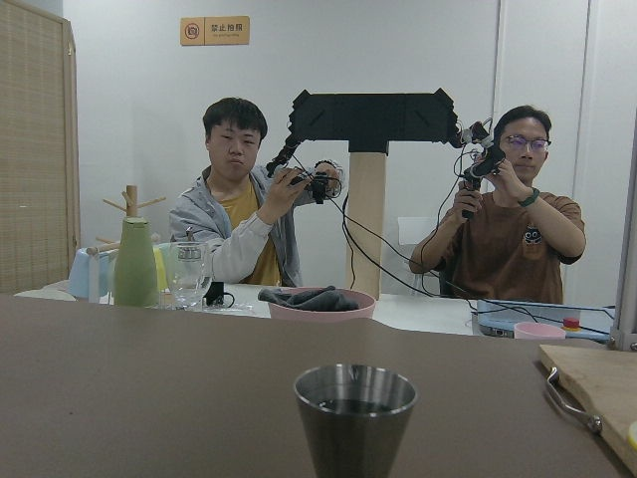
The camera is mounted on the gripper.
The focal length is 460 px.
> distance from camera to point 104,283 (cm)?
~89.5 centimetres
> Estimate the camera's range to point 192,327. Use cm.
~62.7 centimetres
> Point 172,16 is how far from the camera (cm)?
~260.6 centimetres
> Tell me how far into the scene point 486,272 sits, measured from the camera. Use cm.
~160.9 centimetres
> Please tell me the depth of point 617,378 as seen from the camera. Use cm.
~44.6 centimetres
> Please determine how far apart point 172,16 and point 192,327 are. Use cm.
~250.2 centimetres
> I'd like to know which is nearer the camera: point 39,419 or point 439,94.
point 39,419
